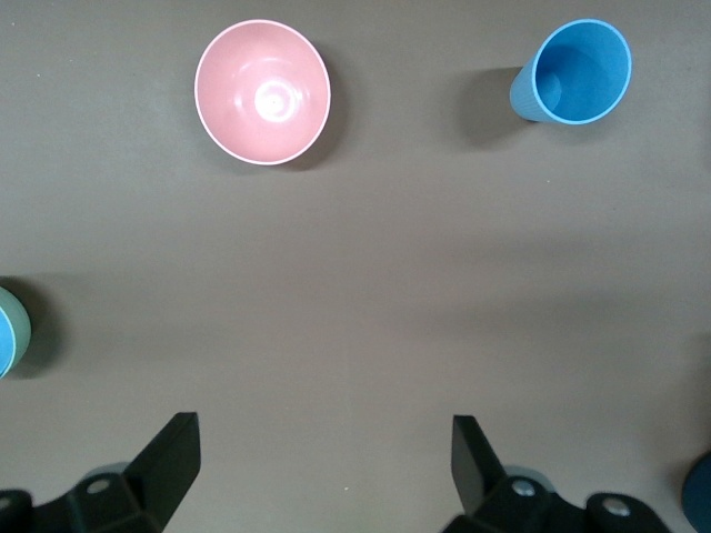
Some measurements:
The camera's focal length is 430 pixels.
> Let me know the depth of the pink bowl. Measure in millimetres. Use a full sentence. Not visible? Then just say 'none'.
Measured from the camera, the pink bowl is 462 mm away.
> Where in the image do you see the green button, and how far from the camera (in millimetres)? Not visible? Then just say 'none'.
none
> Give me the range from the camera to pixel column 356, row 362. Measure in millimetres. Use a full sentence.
The scene depth at pixel column 356, row 362 is 539 mm.
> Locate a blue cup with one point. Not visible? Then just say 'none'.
column 574, row 74
